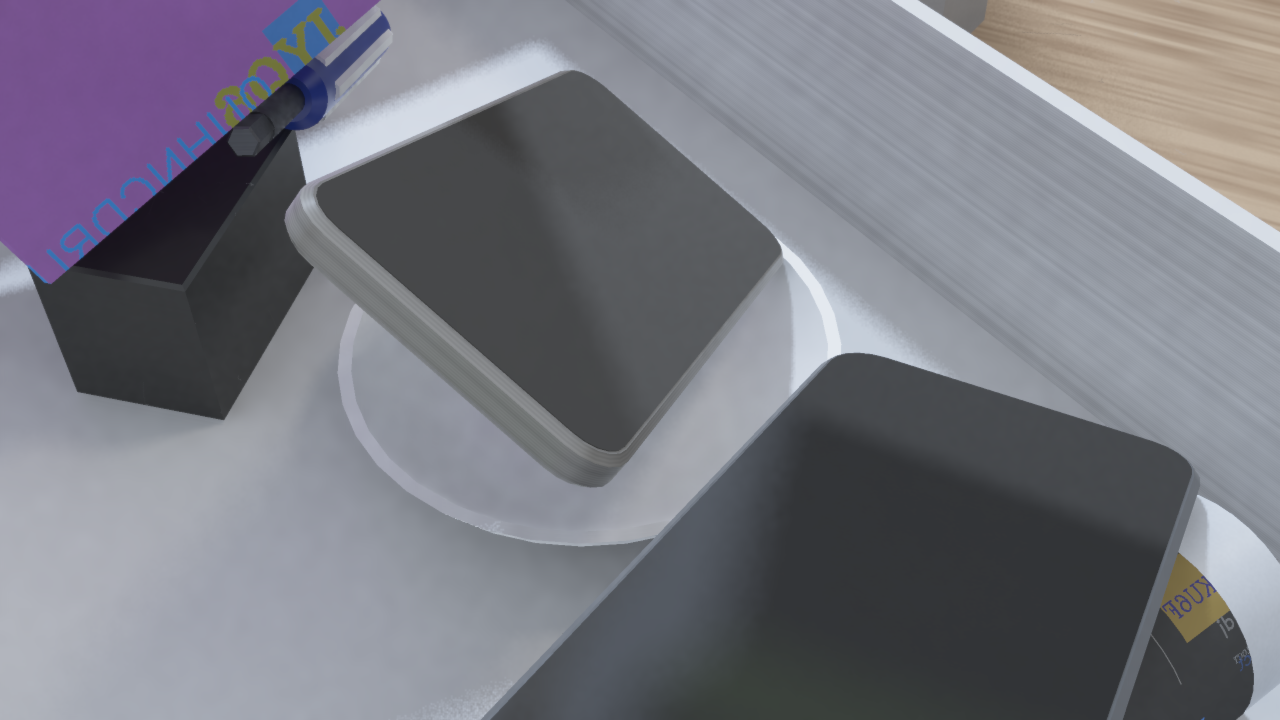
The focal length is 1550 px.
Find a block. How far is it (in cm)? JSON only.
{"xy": [186, 285], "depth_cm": 33.7}
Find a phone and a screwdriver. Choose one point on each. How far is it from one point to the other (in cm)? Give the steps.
Phone: pixel (544, 265), depth ≈ 28.2 cm
Screwdriver: pixel (316, 85), depth ≈ 36.6 cm
Difference across the image ≈ 7.6 cm
Depth difference = 36.6 - 28.2 = 8.4 cm
Distance = √(difference across the image² + depth difference²) = √(7.6² + 8.4²) = 11.3 cm
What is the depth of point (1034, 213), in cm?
35.2
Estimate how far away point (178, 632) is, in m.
0.326
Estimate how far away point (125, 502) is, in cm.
35.1
